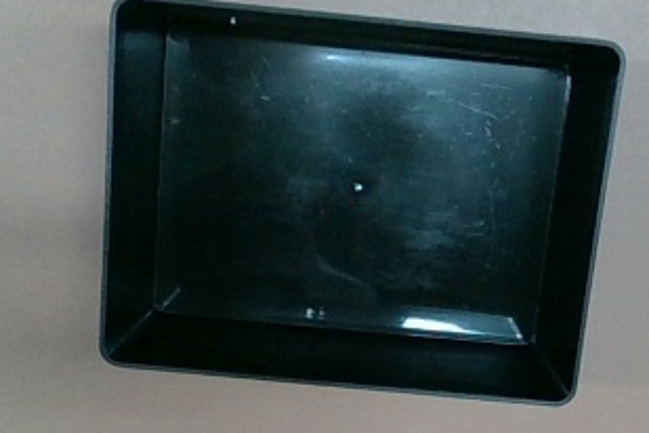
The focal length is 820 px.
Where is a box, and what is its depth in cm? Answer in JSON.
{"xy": [351, 223], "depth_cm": 62.7}
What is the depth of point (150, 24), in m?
0.559
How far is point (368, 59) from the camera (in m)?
0.601
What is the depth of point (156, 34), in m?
0.579
